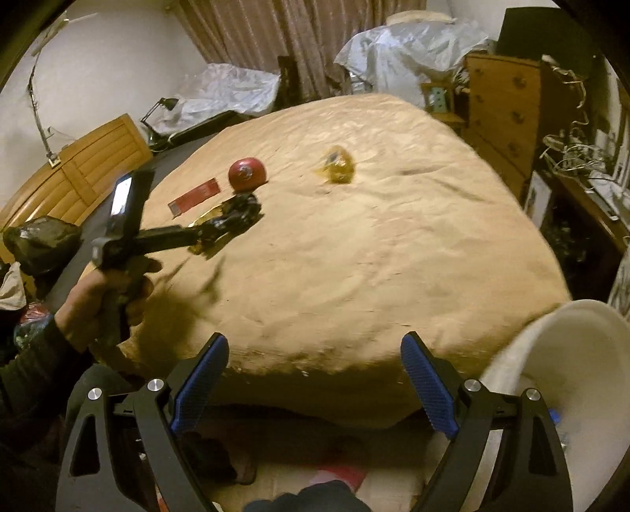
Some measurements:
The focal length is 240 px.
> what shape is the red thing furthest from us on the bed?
round, like a ball
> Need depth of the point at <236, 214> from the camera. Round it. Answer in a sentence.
The distance between the lens and the point at <236, 214> is 36 cm.
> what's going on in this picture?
someone is holding a hand-held gripper over a bed with a tan cover and a few small items on it, in a cluttered bedroom, with another gripper's jaws in the foreground.
